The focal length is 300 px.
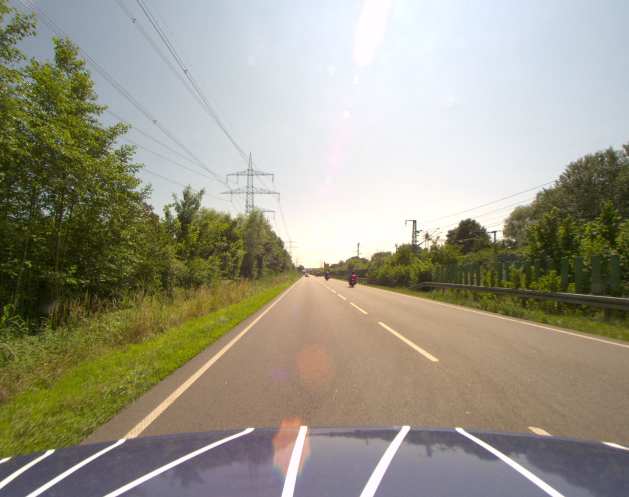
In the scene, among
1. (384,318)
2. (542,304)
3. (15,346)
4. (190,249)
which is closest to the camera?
(15,346)

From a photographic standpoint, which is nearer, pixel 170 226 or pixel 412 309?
pixel 412 309

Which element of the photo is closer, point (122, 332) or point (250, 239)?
point (122, 332)

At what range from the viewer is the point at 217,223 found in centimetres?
2702

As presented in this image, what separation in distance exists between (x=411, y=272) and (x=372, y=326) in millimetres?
21366

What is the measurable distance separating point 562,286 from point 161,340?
13182mm

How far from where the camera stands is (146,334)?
7.53m

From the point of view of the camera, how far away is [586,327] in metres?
8.68

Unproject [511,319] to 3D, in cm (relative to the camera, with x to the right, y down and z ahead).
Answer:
(636, 232, 988)

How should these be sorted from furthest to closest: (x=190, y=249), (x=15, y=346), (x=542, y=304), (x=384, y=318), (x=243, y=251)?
(x=243, y=251), (x=190, y=249), (x=542, y=304), (x=384, y=318), (x=15, y=346)

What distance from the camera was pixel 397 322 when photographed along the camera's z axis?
9.63 metres

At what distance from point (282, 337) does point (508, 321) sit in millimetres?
7209

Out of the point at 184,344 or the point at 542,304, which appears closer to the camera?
the point at 184,344

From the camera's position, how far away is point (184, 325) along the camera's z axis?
9607 millimetres

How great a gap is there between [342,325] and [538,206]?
2710 inches

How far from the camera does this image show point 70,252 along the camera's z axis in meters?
9.58

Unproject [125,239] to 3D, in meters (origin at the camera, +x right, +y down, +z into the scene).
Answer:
(-6.86, -0.32, 10.76)

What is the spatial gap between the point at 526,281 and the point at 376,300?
6.83m

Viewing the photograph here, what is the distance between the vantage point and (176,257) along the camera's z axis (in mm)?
16613

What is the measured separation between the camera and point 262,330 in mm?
8690

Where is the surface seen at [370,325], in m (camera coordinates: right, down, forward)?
(1.71, 2.39, 9.28)

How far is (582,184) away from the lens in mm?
46239

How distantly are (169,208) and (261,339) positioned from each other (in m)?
15.9
